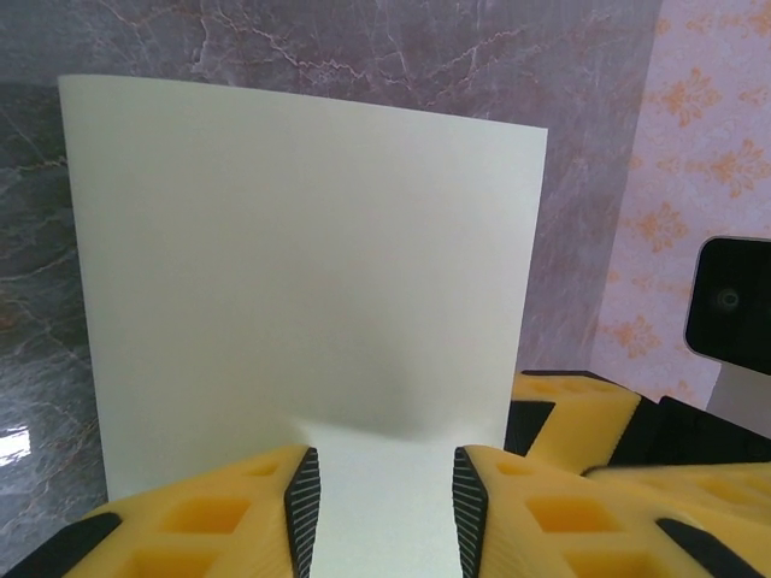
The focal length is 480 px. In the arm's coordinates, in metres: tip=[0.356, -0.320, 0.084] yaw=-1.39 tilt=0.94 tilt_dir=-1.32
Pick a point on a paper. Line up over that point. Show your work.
Paper: pixel (306, 264)
Going straight down, the gripper lands at: (314, 428)
Gap right in the picture: about 0.005 m
Gap up in the picture: about 0.036 m
Picture right, in the arm's axes = (cos(yaw), sin(yaw)) = (cos(-1.39), sin(-1.39)) = (0.180, -0.984)
Picture up, in the arm's axes = (-sin(yaw), cos(yaw)) = (0.984, 0.180)
Move = gap right * picture right + gap up * picture up = 0.005 * (0.180, -0.984) + 0.036 * (0.984, 0.180) = (0.036, 0.002) m
Target = tip + move = (0.356, -0.320) + (0.036, 0.002) = (0.392, -0.318) m
Length of the move = sqrt(0.036^2 + 0.002^2) = 0.036 m
Lined up to begin with (within 0.02 m)? 0.036 >= 0.02, so no
